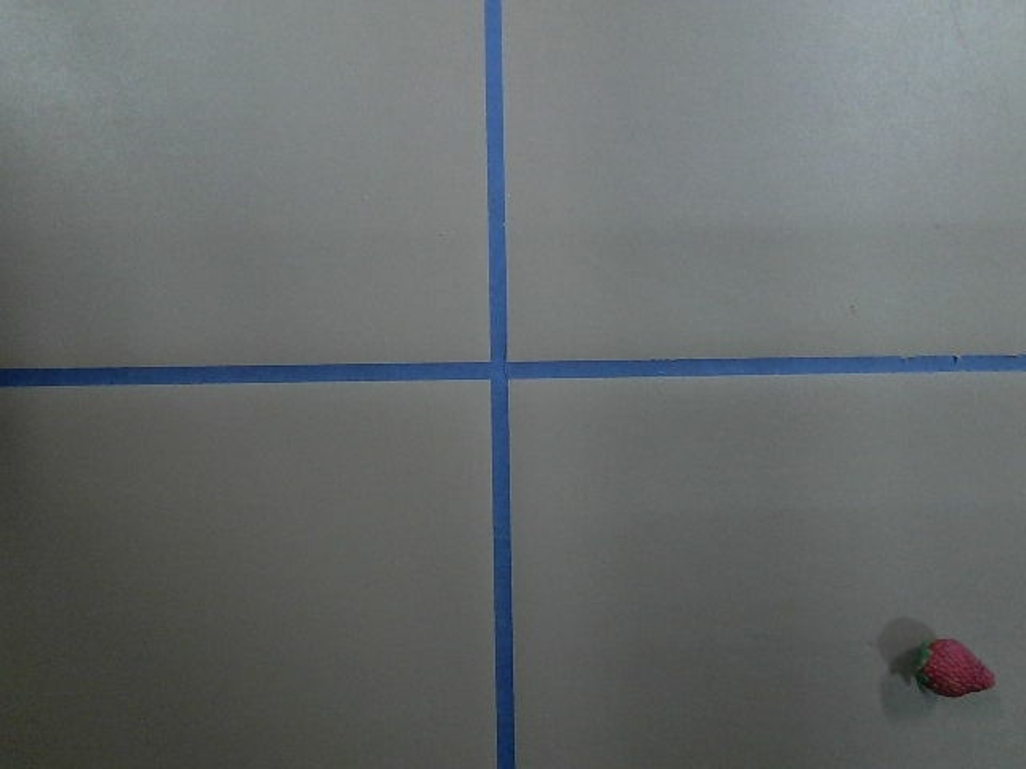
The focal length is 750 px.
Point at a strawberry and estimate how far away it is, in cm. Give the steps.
Location: (949, 668)
Endpoints: (917, 668), (986, 668)
Apparent span = 986 − 917 = 69 px
Physical span ≈ 3.5 cm
Distance from the camera = focal length × physical span / apparent span = 750 × 3.5 / 69 = 38.0 cm
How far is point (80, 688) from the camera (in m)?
0.403
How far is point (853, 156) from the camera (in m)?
0.437
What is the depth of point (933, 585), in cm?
42.4
